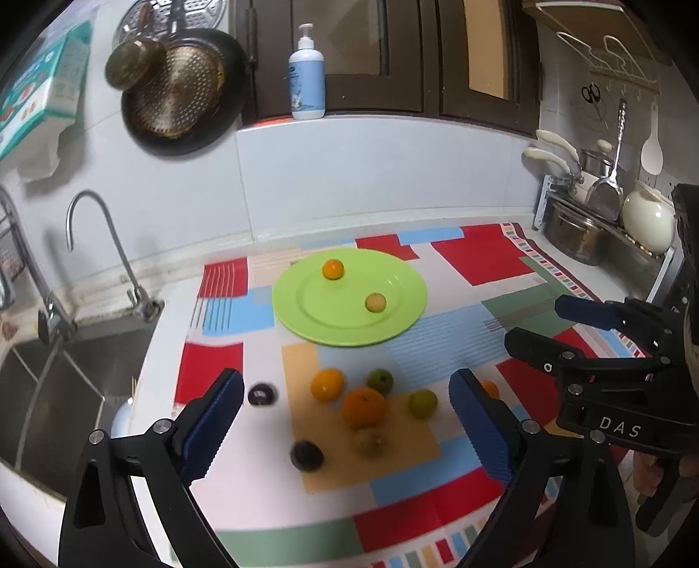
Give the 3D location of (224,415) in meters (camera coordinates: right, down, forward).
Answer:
(-0.047, 0.046, 0.088)

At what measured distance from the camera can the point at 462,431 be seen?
219mm

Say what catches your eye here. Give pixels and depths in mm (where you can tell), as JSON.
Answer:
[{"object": "soap bottle", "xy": [306, 74], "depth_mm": 317}, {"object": "small orange fruit", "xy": [333, 269], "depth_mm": 407}, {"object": "green plate", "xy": [306, 323], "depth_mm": 329}, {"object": "sink", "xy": [52, 393]}, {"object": "small yellow-green fruit", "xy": [375, 303], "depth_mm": 346}]

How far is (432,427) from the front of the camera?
0.227 metres

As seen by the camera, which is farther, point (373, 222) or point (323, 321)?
point (373, 222)

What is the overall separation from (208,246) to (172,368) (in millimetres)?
246

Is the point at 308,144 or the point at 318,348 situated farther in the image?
the point at 308,144

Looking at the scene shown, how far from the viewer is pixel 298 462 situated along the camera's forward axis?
0.188 meters

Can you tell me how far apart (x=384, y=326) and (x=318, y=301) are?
106mm

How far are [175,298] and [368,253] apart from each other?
1.154 ft

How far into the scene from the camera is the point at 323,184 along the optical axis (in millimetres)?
440

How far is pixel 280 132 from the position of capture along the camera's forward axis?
1.200 ft

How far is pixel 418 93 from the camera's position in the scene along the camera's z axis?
1.375 feet

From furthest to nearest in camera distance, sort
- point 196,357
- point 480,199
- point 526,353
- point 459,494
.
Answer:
point 480,199 > point 196,357 > point 459,494 > point 526,353

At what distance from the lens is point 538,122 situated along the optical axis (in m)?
0.488

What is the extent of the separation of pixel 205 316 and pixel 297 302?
0.458 feet

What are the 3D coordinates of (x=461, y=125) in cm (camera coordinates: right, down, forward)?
(23.3, -34.7, 42.6)

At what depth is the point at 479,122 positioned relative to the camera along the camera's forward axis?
1.565ft
